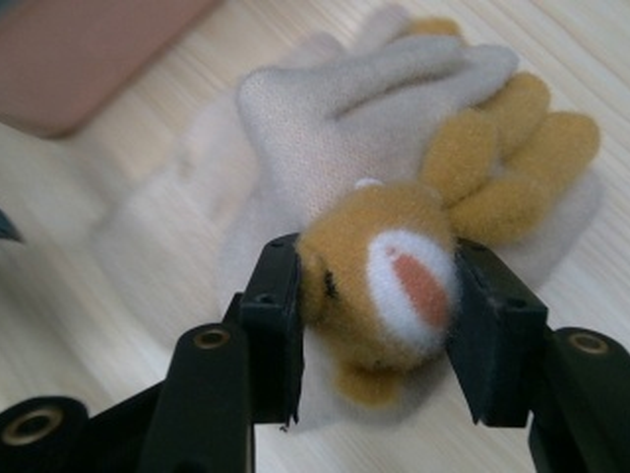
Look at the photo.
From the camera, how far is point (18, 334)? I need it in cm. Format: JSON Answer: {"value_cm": 22}
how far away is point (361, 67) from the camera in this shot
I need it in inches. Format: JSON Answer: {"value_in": 4}
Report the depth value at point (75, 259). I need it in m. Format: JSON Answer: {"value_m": 0.22}
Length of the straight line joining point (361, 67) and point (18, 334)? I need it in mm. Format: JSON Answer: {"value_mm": 215}
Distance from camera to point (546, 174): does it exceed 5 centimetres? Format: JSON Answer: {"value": true}
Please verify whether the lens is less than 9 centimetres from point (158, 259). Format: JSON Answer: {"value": false}
